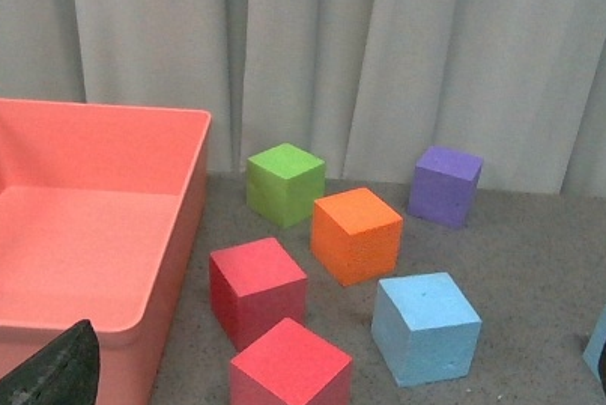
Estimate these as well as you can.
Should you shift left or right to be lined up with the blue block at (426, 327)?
Right.
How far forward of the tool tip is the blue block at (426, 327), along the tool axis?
26.3 cm.
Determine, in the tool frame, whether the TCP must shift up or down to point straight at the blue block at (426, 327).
Down.
